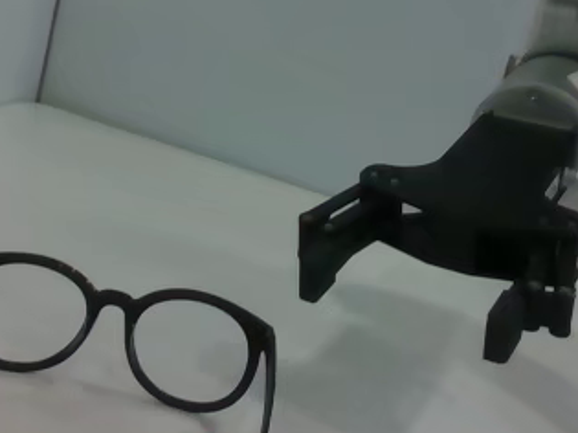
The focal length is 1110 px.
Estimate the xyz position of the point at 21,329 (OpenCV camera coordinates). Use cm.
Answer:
(-13.0, 5.5, 54.2)

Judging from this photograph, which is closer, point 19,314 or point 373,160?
point 19,314

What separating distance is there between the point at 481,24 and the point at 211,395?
45.5cm

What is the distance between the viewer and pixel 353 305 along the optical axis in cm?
69.7

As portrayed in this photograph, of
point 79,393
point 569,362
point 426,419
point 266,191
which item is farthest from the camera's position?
point 266,191

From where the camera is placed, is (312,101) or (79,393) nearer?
(79,393)

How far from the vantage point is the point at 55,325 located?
0.557m

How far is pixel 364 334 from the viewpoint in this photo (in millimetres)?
654

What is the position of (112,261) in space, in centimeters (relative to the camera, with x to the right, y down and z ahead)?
(-10.4, 2.7, 66.1)

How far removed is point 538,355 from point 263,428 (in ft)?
0.839

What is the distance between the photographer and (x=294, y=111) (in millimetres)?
927

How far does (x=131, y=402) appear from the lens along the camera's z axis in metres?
0.501

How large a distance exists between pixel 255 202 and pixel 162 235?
146 mm

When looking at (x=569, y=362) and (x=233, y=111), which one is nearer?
(x=569, y=362)

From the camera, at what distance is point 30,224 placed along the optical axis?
685 mm

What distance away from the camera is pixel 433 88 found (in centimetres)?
89.4

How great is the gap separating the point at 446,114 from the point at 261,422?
0.446m

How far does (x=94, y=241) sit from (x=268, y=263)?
11.7cm

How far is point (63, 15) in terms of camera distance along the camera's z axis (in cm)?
96.3

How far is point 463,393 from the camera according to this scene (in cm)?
61.3

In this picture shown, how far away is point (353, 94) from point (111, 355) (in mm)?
427

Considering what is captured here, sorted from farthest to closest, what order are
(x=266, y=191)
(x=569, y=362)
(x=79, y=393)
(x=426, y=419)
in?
(x=266, y=191) > (x=569, y=362) > (x=426, y=419) > (x=79, y=393)

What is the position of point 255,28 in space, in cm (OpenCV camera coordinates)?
(-2.7, -15.6, 91.8)
